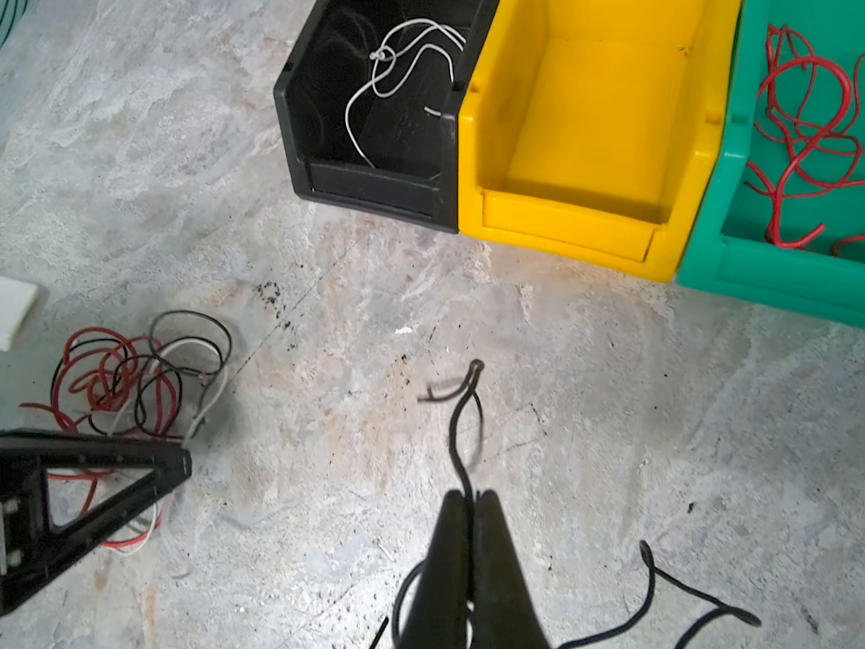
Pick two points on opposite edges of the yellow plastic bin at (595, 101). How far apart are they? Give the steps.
True size: about 12.0 cm
Opposite edges: (485, 44), (726, 102)
Size in pixels = sqrt((726 - 485)^2 + (102 - 44)^2) = 248 px
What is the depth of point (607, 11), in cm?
28.1
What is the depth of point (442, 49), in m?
0.327
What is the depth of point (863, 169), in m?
0.238
